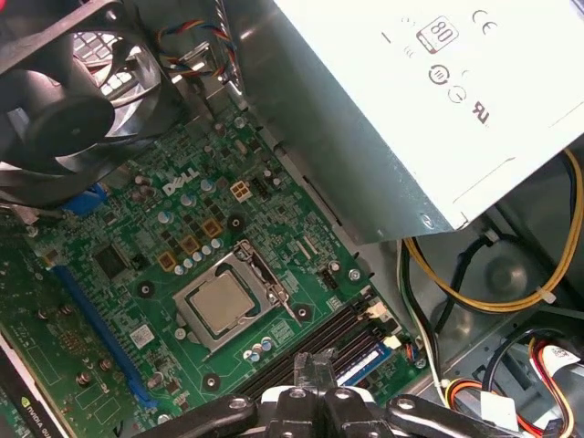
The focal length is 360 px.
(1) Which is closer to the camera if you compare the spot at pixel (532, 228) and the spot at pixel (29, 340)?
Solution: spot at pixel (29, 340)
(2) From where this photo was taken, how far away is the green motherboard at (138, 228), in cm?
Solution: 24.4
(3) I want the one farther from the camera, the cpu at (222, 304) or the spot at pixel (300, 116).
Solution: cpu at (222, 304)
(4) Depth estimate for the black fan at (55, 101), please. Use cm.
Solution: 13.6
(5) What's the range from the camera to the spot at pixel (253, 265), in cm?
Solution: 24.2
